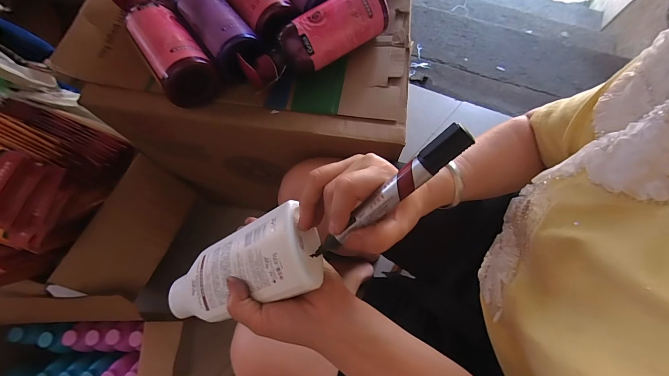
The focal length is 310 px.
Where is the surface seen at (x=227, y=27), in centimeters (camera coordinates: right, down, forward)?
(-14.7, -22.0, 42.0)

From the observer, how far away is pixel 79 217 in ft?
1.98

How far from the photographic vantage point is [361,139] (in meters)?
0.43

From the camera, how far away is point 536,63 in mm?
1088

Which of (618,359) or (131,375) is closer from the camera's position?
(618,359)

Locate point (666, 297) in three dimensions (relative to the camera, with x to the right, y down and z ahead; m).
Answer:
(0.192, 0.063, 0.177)

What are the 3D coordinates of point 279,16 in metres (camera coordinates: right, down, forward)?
(-0.080, -0.252, 0.449)

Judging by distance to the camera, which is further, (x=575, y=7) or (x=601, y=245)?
(x=575, y=7)

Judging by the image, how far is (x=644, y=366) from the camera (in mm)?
176

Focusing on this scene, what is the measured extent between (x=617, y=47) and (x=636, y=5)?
17.6 centimetres

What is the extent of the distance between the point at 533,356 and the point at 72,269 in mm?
759

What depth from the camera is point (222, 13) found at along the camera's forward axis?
43.6 cm

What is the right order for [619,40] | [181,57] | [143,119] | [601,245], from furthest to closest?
[619,40] → [143,119] → [181,57] → [601,245]

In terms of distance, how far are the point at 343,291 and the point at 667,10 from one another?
5.425 feet

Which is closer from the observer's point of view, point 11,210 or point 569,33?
point 11,210

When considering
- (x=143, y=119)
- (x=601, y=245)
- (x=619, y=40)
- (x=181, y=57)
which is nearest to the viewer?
(x=601, y=245)

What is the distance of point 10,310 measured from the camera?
0.60m

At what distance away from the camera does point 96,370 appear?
2.025 ft

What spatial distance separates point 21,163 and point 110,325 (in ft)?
1.17

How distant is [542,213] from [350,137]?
0.25m

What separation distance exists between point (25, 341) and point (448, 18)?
5.024 feet

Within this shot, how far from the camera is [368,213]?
0.23 metres

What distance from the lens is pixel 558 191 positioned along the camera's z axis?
0.26 meters
